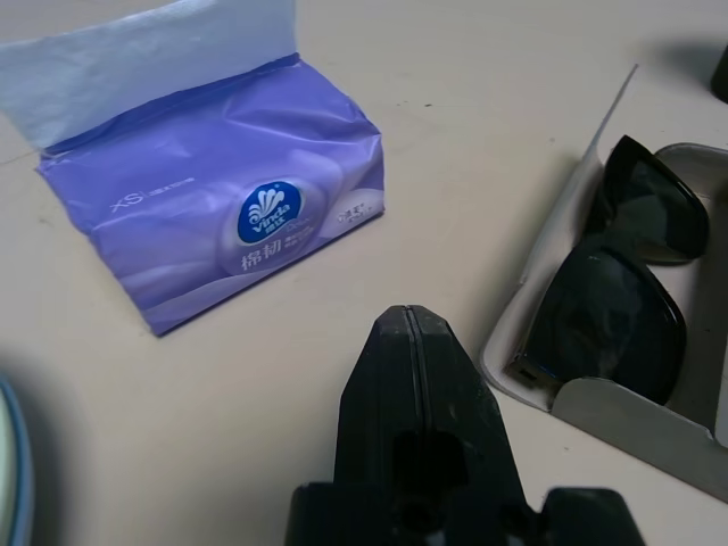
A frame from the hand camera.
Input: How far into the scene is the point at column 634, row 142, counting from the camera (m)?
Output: Approximately 0.204 metres
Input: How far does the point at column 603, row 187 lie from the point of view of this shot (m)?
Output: Approximately 0.189 metres
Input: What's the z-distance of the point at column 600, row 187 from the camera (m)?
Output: Approximately 0.193 metres
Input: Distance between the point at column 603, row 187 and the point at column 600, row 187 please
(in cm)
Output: Approximately 0.4 centimetres
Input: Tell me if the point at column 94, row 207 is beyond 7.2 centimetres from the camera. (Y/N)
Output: Y
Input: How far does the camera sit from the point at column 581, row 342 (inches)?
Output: Approximately 5.7 inches
